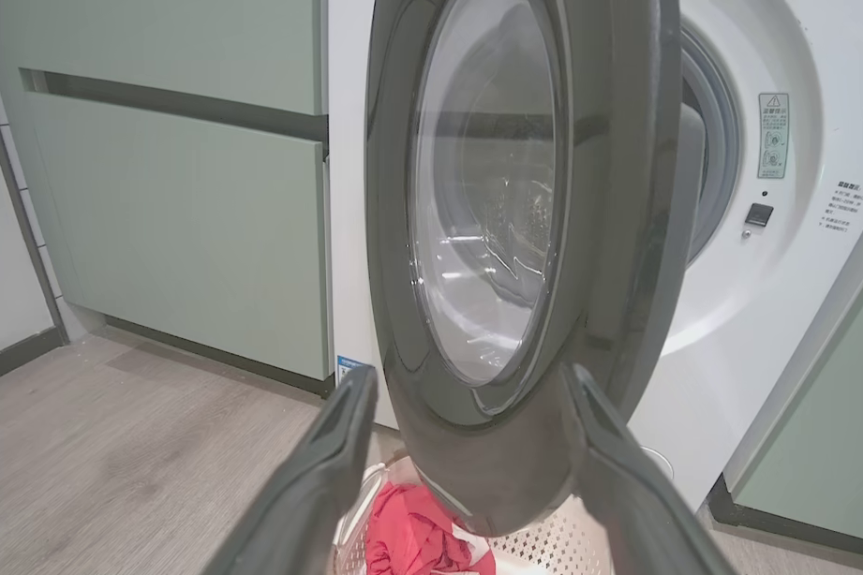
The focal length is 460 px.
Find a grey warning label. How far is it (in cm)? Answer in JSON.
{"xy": [772, 101], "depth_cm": 43.9}
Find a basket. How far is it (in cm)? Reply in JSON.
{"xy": [560, 544], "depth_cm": 59.2}
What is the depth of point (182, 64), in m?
0.57
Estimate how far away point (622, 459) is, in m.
0.08
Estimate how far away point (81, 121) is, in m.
0.66
